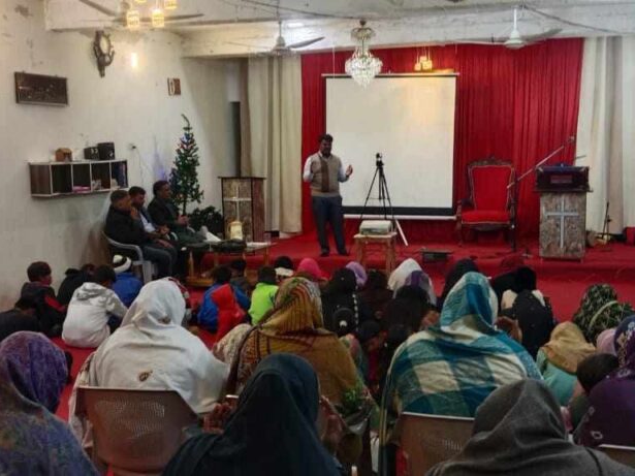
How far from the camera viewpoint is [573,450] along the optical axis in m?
1.61

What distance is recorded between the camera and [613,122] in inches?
371

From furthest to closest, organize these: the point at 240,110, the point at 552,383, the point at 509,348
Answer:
the point at 240,110 > the point at 552,383 > the point at 509,348

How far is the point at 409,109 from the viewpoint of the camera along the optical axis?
9773mm

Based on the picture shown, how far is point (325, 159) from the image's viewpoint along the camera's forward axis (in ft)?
28.9

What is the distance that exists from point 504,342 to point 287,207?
26.9ft

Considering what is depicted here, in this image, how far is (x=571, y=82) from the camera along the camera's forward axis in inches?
367

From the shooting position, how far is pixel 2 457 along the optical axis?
2046mm

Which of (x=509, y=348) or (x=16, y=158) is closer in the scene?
(x=509, y=348)

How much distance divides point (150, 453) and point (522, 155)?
7.72 meters

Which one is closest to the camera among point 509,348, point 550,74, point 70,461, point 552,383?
point 70,461

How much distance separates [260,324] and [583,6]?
6.91 metres

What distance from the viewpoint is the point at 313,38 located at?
9.55 meters

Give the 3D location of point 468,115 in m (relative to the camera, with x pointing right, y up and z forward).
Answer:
(1.87, 1.53, 9.86)

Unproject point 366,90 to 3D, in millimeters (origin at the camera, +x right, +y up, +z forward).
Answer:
(604, 1840, 9879)

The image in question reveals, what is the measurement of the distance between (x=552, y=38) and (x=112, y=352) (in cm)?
758

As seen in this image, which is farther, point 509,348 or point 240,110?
point 240,110

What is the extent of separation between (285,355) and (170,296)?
4.42 ft

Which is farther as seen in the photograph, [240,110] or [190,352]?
[240,110]

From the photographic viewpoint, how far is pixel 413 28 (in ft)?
29.8

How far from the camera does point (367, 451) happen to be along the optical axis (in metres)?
3.06

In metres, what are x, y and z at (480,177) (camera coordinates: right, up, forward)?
(1.99, 0.74, 9.68)

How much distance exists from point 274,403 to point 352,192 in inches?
326
